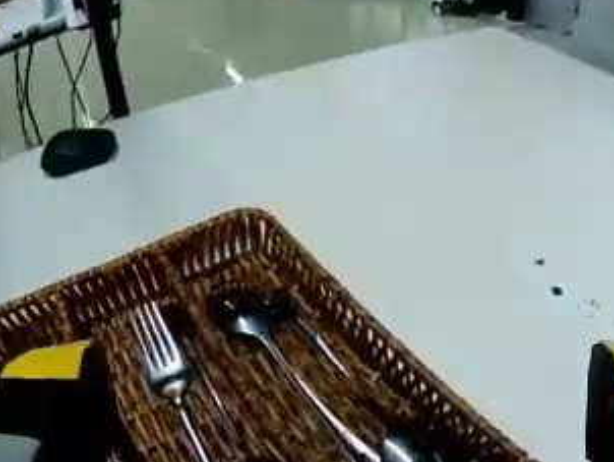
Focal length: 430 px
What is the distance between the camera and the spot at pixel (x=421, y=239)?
14.2 inches

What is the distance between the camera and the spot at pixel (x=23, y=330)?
10.2 inches

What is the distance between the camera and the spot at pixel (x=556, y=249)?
13.3 inches

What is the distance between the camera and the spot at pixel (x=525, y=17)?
130.3 inches

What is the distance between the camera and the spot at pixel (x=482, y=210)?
15.1 inches

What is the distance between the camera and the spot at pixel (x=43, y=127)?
85.3 inches

